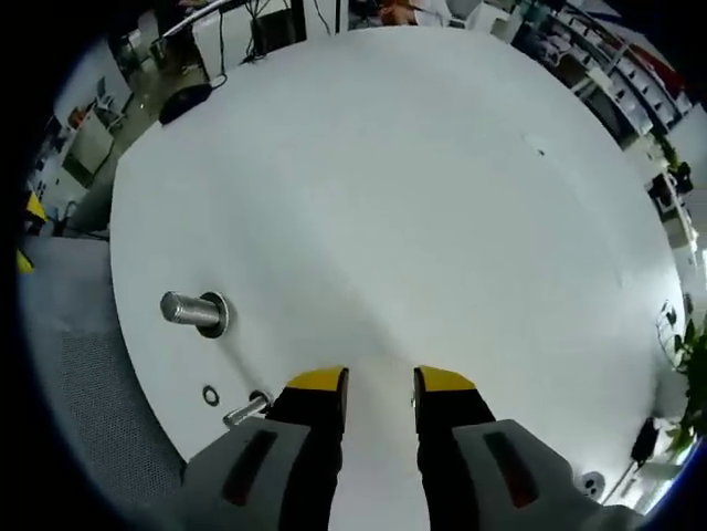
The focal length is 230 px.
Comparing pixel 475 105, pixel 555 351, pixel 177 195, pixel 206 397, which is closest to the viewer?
pixel 206 397

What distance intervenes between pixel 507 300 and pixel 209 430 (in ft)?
0.993

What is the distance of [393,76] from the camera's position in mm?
266

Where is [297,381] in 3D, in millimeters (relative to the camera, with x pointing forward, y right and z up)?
(89, -31, -49)

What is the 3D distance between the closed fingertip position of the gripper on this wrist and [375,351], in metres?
0.043

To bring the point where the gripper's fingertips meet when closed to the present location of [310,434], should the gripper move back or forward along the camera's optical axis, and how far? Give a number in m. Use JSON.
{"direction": "back", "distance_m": 0.073}

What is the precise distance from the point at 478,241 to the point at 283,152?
0.215m

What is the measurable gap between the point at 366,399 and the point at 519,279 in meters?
0.175

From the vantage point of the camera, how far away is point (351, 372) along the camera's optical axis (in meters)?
0.164

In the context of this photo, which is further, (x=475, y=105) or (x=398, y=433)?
(x=475, y=105)

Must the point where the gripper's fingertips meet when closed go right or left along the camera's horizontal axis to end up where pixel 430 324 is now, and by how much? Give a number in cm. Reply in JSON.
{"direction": "right", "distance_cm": 3.7}

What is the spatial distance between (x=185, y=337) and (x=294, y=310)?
117mm

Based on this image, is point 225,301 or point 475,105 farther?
point 475,105

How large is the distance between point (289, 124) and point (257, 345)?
23.7 cm

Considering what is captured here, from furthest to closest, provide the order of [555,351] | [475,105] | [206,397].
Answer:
1. [475,105]
2. [555,351]
3. [206,397]

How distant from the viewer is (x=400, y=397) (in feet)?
0.525

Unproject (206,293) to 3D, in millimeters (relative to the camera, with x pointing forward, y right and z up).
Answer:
(155, -132, -22)

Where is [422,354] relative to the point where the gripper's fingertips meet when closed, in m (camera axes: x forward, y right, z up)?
(0.042, 0.030, -0.013)

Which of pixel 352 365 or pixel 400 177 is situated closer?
pixel 352 365

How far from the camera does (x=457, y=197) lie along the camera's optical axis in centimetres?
20.9

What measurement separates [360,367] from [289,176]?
182 mm

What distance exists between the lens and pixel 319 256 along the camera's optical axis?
186mm

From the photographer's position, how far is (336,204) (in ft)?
0.654

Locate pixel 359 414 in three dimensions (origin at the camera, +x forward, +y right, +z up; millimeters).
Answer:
(155, -7, -114)

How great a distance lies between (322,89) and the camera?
0.249 meters

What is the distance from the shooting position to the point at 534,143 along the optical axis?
0.250 metres

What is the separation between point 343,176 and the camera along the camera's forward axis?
20.8 centimetres
